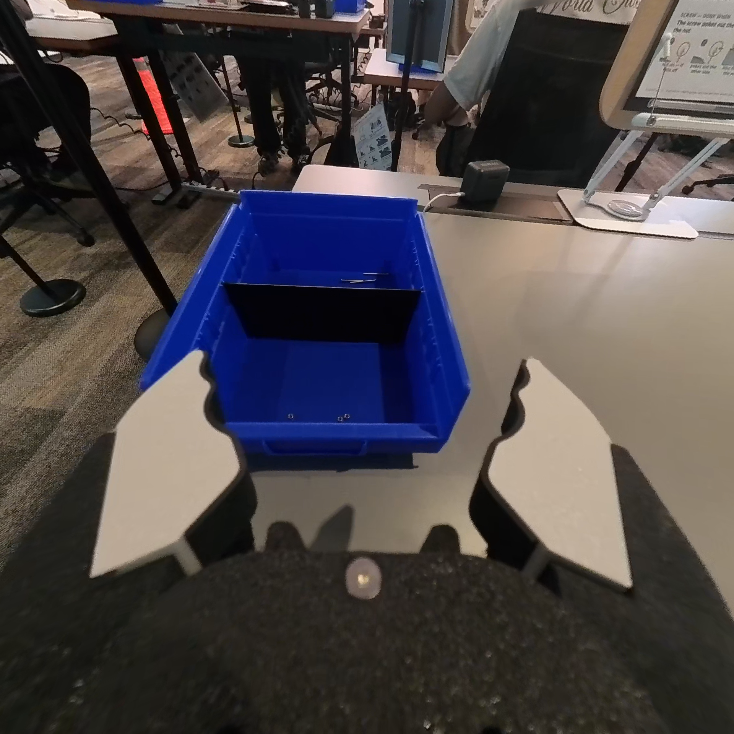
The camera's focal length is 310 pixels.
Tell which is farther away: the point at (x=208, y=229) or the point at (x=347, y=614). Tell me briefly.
Farther: the point at (x=208, y=229)

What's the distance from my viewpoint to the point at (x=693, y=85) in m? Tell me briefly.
0.442 m, roughly.

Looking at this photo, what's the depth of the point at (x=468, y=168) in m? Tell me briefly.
Roughly 0.581 m from the viewpoint.

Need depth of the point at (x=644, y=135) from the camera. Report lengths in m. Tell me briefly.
3.523 m.

